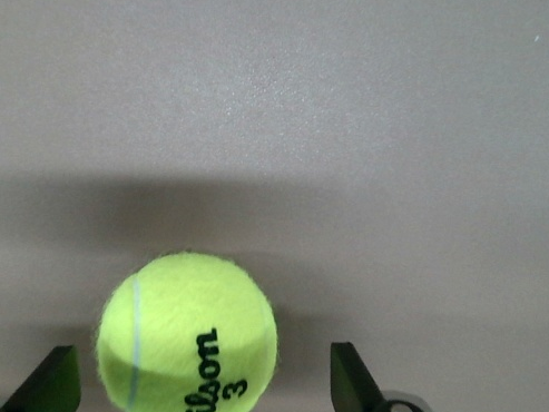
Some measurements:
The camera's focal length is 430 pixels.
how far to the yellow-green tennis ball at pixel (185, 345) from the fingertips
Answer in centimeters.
3.2 centimeters

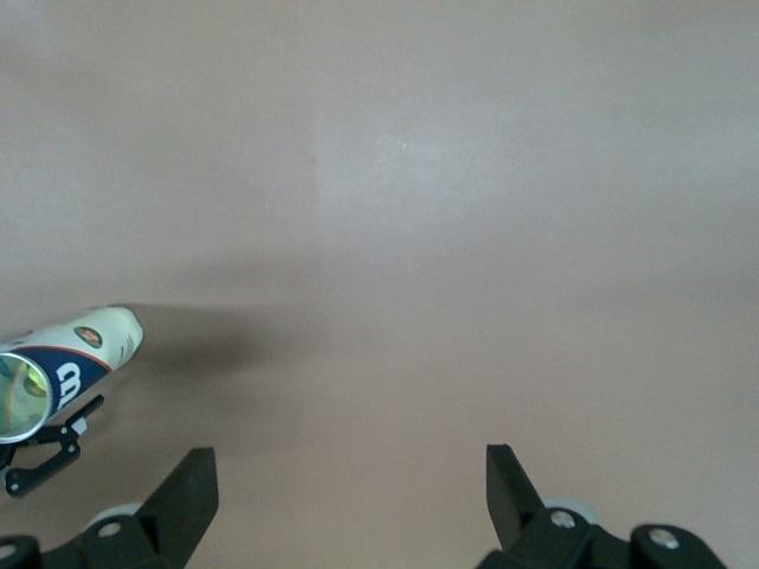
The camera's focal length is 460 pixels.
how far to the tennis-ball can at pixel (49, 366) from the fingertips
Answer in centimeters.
33.2 centimeters

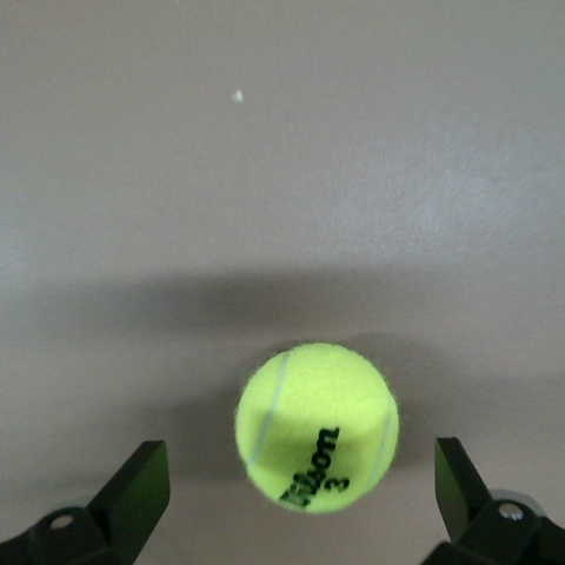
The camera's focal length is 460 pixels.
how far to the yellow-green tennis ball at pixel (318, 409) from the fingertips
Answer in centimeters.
2.0 centimeters

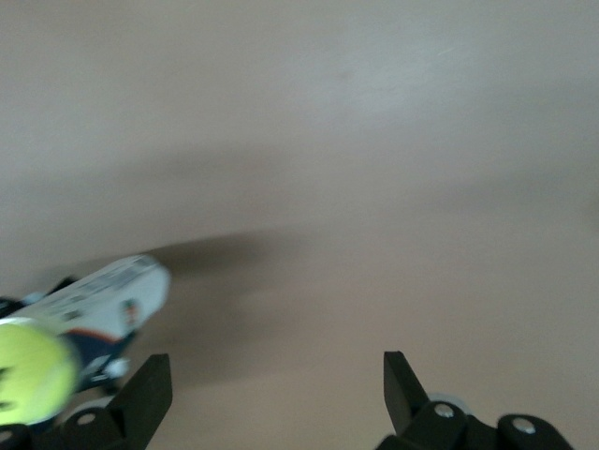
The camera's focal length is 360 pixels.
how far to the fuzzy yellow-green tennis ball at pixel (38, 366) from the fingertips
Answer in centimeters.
18.7 centimeters

